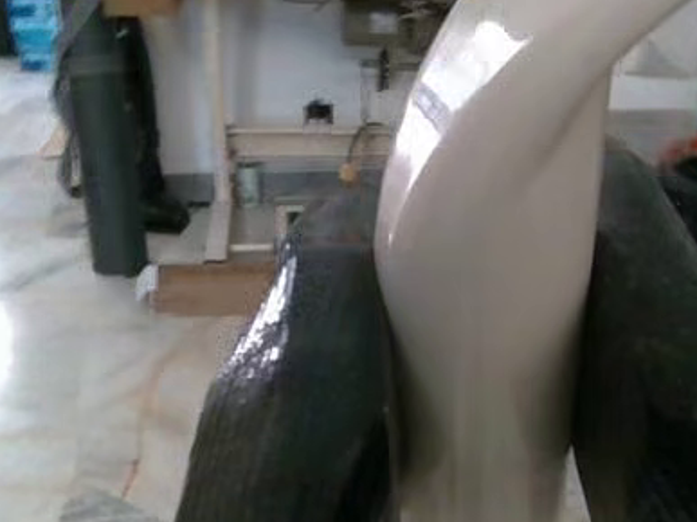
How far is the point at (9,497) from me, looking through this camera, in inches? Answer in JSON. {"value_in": 42.6}
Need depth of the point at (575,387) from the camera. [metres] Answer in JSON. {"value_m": 0.073}
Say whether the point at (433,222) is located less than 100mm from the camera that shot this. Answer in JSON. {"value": true}
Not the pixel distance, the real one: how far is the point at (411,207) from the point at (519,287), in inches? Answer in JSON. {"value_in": 0.5}
